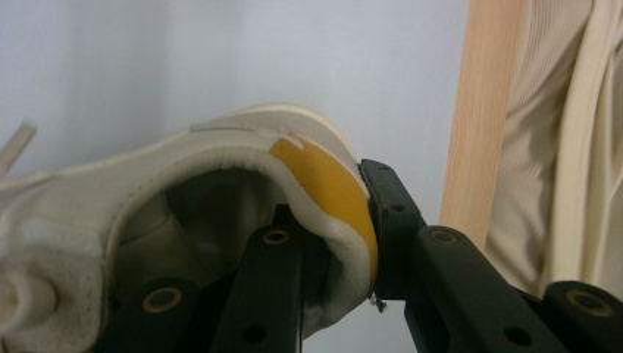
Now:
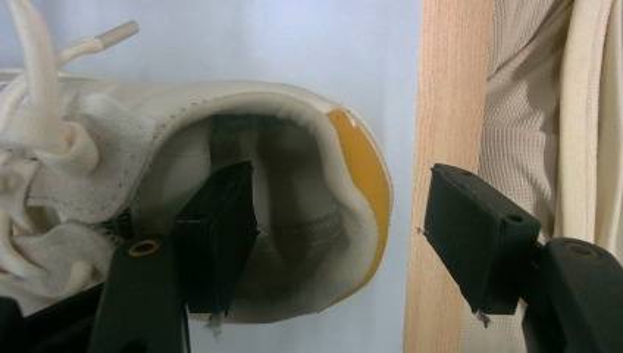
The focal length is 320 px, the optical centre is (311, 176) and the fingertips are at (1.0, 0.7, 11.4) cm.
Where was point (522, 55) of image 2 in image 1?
[530, 105]
